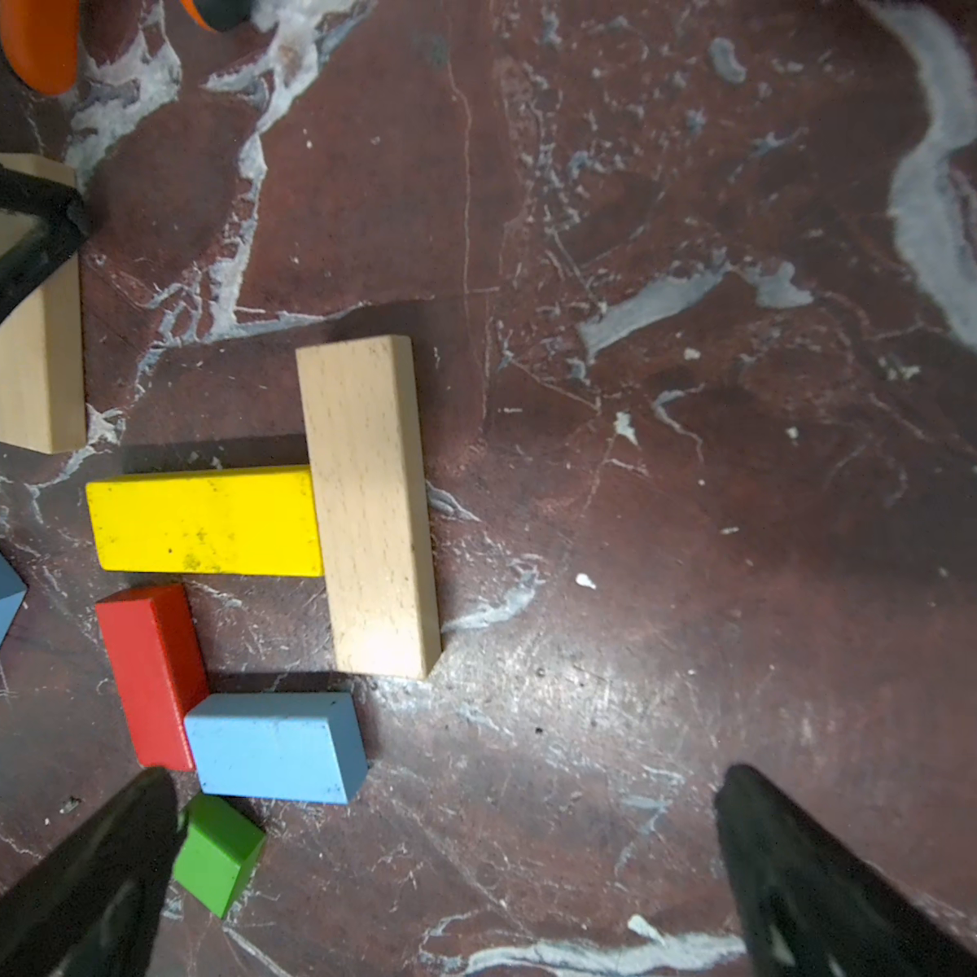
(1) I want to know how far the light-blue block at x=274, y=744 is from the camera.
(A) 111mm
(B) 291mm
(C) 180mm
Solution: C
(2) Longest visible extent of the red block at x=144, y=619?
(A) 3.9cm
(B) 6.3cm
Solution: B
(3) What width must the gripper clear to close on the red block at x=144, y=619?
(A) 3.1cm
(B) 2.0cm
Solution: A
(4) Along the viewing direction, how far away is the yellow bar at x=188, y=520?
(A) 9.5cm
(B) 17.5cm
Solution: B
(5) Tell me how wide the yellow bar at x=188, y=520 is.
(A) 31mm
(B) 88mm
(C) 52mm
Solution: A
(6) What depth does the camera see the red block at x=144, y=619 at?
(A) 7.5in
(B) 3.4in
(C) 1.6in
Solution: A
